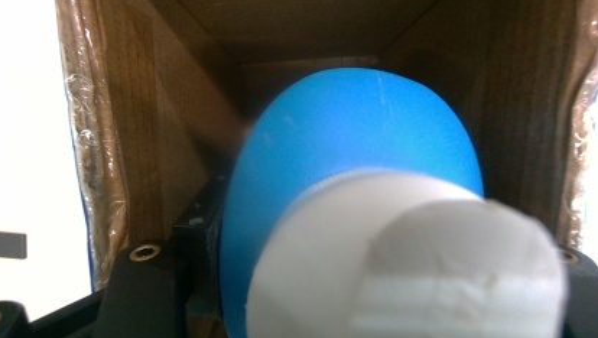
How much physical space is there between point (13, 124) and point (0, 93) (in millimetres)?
25

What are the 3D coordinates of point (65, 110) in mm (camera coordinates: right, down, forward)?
(-176, -44, 235)

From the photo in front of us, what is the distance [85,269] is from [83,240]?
0.02 m

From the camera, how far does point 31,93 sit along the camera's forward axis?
23.4cm

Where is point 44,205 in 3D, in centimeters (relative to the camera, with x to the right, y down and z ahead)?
(-20.1, 2.9, 24.6)

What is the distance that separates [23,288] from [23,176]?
0.305 feet

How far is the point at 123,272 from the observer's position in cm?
7.2

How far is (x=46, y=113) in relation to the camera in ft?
0.77

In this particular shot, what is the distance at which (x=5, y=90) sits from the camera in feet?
0.77

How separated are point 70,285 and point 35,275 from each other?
29 mm

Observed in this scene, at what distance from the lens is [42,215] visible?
24.7 centimetres

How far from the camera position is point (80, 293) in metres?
0.26

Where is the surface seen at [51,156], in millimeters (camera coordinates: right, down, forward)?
(-191, -10, 240)

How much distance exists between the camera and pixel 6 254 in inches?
9.90

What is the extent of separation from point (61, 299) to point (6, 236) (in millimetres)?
67

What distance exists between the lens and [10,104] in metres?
0.24

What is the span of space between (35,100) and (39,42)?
0.04 meters

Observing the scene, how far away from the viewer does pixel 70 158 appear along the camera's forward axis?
24.0 cm
